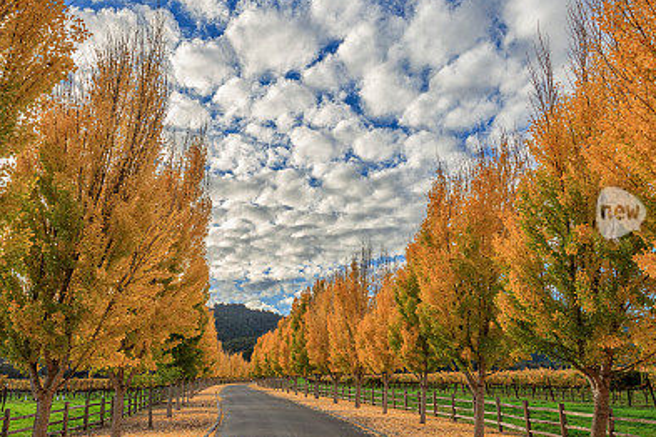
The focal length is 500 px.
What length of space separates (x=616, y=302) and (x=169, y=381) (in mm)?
23203

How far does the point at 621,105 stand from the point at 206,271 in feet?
66.6

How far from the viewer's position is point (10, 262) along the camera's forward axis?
33.1 feet

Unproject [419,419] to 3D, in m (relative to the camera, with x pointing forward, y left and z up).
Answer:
(25.60, -4.52, -10.17)

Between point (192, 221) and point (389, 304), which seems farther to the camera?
point (389, 304)

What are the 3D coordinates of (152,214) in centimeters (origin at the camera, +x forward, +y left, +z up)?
(1298, 470, 10)

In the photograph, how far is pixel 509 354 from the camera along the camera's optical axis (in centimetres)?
1838

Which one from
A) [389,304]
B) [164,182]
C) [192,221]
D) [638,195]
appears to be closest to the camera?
[638,195]

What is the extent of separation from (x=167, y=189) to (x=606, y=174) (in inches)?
558

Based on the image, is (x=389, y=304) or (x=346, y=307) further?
(x=346, y=307)

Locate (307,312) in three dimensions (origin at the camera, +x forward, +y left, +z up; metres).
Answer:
(49.53, 2.19, -9.39)

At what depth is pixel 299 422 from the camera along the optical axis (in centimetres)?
2458

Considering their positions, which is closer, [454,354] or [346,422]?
[454,354]

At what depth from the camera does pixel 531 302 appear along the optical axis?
497 inches

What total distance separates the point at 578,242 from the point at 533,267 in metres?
1.25

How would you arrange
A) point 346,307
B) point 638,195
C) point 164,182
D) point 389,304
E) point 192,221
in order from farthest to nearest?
point 346,307 > point 389,304 > point 192,221 > point 164,182 > point 638,195

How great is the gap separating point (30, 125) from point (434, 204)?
1794 centimetres

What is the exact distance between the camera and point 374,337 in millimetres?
29582

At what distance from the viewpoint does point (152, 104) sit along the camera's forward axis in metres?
13.7

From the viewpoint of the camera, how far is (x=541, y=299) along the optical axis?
1247 centimetres

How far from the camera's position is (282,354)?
216 ft

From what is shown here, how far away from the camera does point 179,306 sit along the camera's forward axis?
57.1 feet

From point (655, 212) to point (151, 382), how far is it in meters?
22.5
